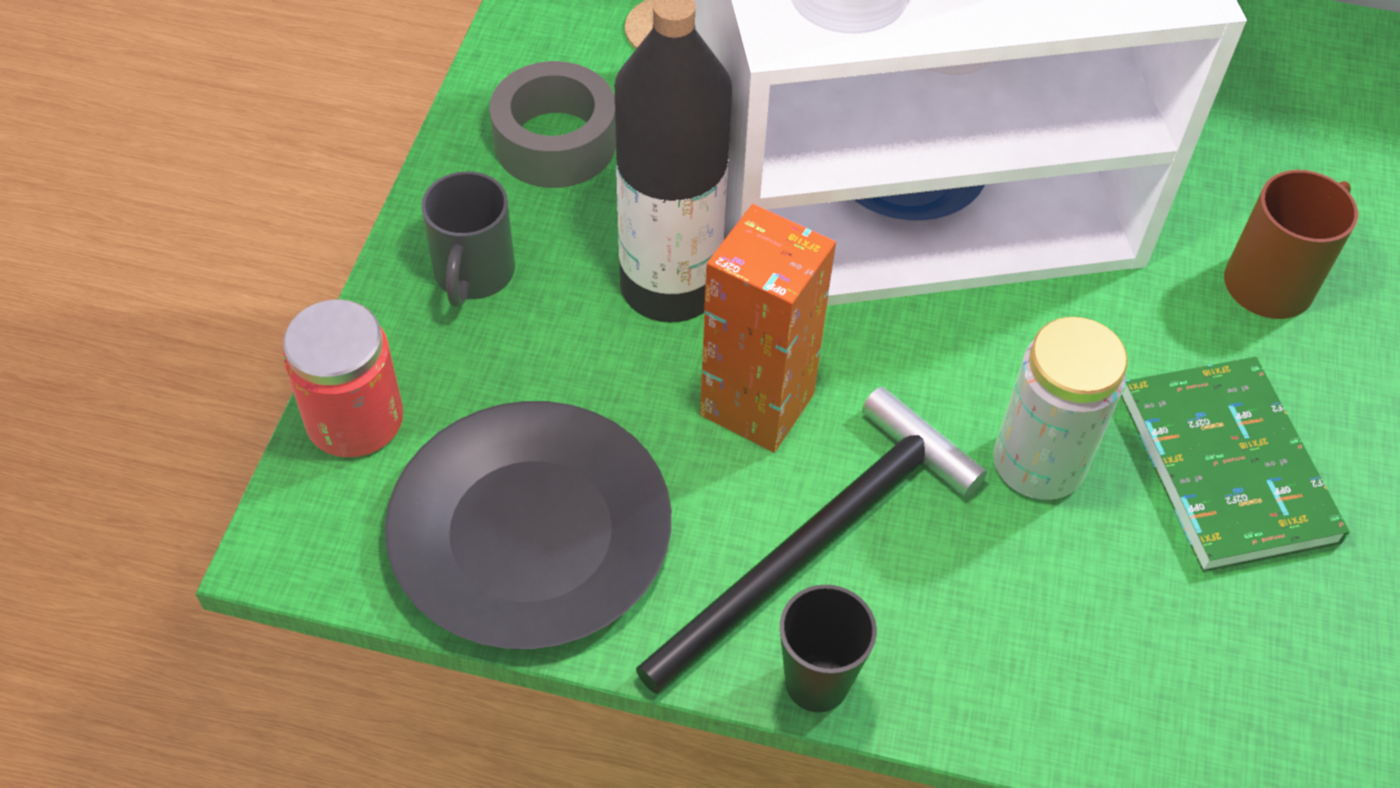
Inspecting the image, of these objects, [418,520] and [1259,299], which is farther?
[1259,299]

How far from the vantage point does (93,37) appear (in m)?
2.678

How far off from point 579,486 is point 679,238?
0.212 meters

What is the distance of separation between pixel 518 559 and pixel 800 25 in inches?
17.75

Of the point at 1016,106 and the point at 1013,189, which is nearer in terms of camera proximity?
the point at 1016,106

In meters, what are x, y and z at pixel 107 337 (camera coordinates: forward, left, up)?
(2.319, 0.877, 0.084)

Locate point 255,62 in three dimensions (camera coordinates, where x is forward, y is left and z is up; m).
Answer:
(2.653, 0.752, 0.561)

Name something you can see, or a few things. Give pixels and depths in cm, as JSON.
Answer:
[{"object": "hammer", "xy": [818, 532], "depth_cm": 119.3}, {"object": "plate", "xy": [528, 524], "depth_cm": 121.5}]

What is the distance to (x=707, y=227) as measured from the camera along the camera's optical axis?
1.250 metres

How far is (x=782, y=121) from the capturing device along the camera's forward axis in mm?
1267

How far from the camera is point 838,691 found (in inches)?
43.27

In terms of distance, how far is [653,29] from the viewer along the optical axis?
111.7 cm

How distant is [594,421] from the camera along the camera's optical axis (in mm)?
1253

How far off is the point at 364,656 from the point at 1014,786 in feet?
3.744

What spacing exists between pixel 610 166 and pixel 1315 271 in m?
0.617

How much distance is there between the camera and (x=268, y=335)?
232.9 centimetres

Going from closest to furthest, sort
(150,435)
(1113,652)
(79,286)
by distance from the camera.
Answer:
(1113,652)
(150,435)
(79,286)

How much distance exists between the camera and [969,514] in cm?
123.4
